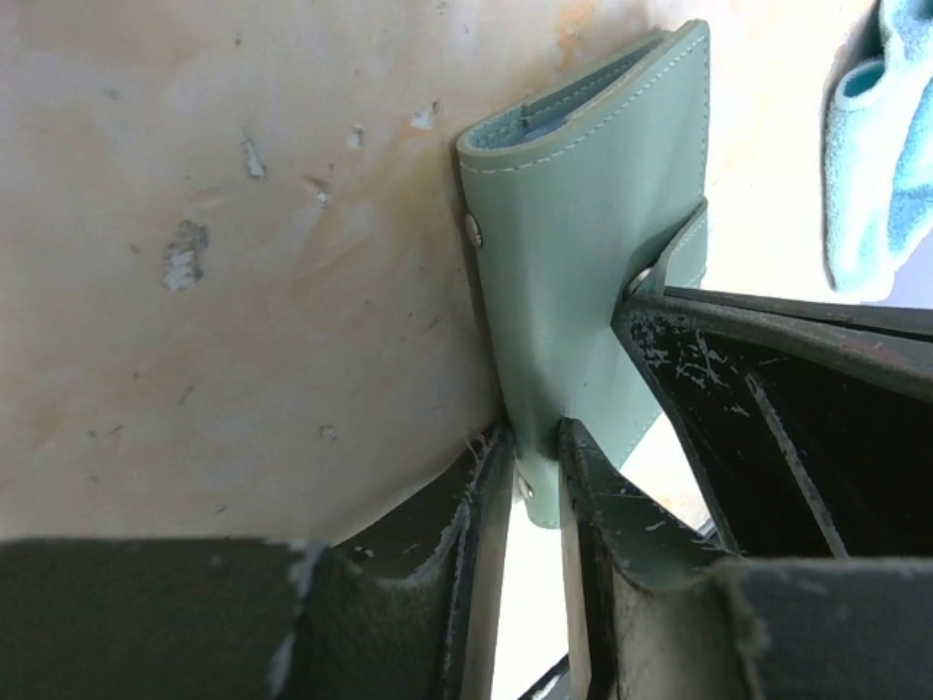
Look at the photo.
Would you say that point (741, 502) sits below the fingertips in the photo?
yes

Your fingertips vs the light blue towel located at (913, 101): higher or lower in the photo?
lower

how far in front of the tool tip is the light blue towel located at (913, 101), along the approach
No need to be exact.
21cm

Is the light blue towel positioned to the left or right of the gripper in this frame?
right

